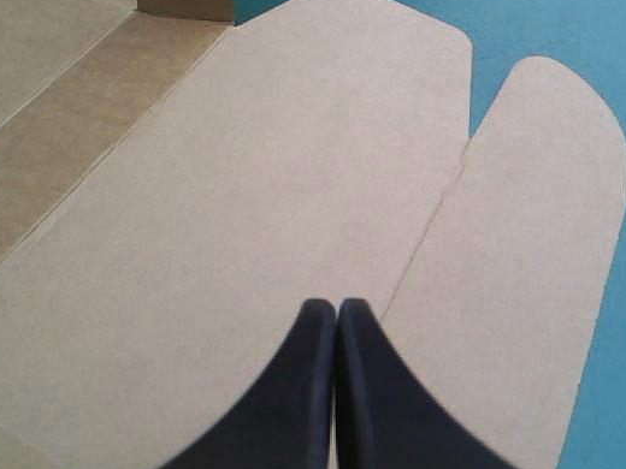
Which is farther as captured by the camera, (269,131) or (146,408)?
(269,131)

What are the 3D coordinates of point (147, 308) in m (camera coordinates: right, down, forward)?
(-0.086, 0.038, 0.317)

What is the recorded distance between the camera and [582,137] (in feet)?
1.260

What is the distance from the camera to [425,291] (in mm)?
324

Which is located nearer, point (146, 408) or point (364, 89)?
point (146, 408)

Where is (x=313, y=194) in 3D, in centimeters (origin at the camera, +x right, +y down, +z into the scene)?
(0.0, -2.4, 35.8)

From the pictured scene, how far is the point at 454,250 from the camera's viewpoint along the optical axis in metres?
0.338

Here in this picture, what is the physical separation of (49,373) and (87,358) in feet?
0.057

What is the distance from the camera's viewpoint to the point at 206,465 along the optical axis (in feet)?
0.223

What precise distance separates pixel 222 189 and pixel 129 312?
89mm

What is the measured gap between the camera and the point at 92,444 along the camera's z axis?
0.282m

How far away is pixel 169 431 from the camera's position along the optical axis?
0.285 m

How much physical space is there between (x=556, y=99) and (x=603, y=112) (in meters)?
0.031

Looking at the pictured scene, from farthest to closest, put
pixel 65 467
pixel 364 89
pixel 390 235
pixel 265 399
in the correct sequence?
pixel 364 89, pixel 390 235, pixel 65 467, pixel 265 399

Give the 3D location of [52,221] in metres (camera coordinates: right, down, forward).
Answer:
(-0.148, -0.008, 0.345)

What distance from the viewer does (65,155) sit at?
0.372m

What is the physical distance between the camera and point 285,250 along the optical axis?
0.336 meters

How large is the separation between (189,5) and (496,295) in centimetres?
29.6

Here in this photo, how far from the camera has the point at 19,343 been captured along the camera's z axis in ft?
1.007

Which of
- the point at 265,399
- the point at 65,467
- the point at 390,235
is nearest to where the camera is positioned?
the point at 265,399

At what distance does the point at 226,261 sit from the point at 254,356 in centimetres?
5.7

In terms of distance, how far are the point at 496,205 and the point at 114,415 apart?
236 mm

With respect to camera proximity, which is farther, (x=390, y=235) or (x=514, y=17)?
(x=514, y=17)
